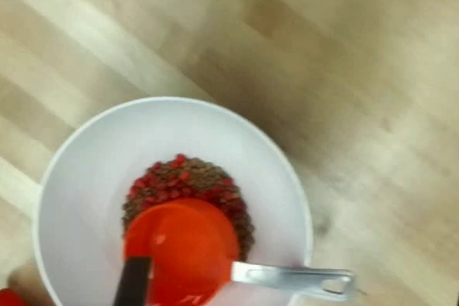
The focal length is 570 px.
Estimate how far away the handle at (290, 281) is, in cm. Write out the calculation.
True span ≈ 7.6 cm
Opposite edges: (230, 277), (356, 286)
Span in the image = √((356 - 230)² + (286 - 277)²) = 126 px
Distance = focal length · true span / span in the image = 570 · 7.6 / 126 = 34.4 cm
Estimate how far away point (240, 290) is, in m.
0.39
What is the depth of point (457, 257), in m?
0.41
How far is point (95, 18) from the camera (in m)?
0.40
